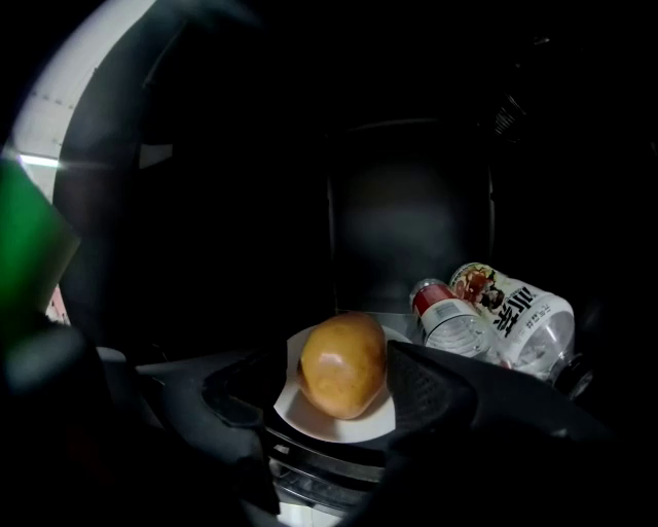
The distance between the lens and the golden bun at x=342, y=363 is eight centimetres.
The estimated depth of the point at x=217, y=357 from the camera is five centimetres.
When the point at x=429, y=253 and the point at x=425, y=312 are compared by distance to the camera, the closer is the point at x=425, y=312.
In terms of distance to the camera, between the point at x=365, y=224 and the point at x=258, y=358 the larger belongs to the point at x=365, y=224.
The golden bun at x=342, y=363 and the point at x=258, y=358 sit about five centimetres from each other.
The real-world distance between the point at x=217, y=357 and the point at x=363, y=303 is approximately twenty-seven centimetres.
